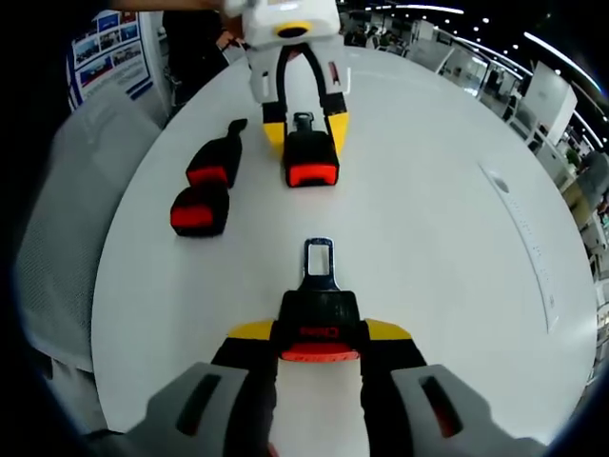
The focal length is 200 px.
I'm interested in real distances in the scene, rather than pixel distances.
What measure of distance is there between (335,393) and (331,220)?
0.140 metres

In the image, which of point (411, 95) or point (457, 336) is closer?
point (457, 336)

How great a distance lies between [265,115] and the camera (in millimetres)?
174

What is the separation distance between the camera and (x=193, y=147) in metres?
0.243

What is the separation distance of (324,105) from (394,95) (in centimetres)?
32.6

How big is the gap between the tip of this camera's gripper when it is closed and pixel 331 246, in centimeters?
6.3

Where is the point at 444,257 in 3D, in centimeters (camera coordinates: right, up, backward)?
(12.3, -2.3, -15.7)

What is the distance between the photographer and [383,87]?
1.293 feet

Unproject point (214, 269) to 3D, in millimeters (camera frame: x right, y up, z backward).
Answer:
(-80, -30, -150)

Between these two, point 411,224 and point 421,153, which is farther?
point 421,153

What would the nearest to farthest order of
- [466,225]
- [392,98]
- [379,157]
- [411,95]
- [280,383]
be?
[280,383] → [466,225] → [379,157] → [392,98] → [411,95]

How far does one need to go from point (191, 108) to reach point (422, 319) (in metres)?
0.549

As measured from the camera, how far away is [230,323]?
129mm

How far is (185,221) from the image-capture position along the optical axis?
0.479 feet

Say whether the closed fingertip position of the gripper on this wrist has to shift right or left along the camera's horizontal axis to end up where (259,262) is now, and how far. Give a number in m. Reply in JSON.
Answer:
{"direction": "left", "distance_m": 0.046}

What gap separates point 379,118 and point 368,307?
293 mm

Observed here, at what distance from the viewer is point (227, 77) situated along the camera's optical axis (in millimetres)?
461

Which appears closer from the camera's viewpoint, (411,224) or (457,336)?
(457,336)

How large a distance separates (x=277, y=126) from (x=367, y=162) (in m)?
0.110

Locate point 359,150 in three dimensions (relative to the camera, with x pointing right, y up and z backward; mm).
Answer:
(58, 101, -230)

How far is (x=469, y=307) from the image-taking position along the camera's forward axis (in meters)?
0.131

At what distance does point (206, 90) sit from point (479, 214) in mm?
658

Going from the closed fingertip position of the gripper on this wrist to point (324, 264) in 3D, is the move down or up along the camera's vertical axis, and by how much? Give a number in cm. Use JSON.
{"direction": "up", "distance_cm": 3.8}

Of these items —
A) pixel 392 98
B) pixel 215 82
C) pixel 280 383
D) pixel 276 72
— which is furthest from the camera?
pixel 215 82

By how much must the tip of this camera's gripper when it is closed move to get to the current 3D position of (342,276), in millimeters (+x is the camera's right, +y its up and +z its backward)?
(19, 29, -24)

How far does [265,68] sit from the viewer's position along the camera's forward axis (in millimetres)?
141

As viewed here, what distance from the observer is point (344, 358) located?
106mm
